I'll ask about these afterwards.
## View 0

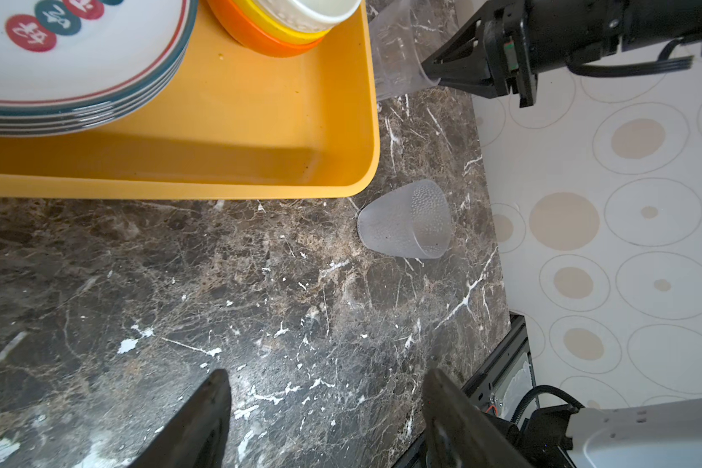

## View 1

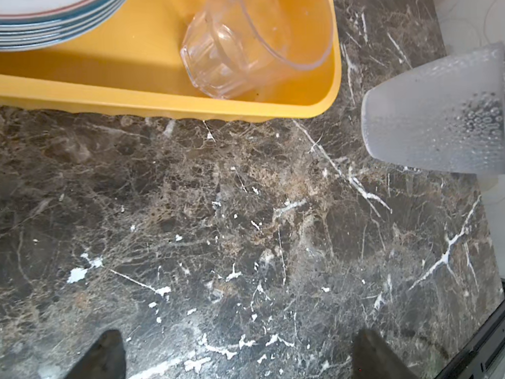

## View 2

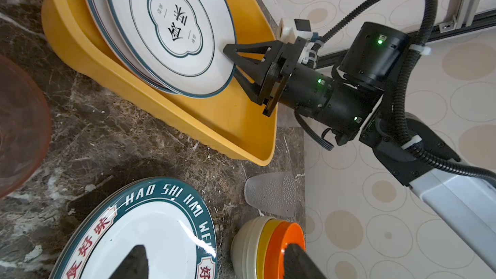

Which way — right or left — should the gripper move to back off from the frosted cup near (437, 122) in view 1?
left
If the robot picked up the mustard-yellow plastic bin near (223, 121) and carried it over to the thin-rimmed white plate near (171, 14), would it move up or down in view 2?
up
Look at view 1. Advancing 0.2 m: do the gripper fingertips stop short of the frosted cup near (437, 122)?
No
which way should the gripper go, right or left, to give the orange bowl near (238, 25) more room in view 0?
right
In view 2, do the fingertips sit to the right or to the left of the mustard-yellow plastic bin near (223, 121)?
left
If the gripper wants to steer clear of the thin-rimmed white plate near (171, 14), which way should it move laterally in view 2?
right
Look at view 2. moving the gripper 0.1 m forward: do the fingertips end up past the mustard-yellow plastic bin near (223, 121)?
No
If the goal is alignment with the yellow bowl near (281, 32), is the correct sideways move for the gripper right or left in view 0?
left
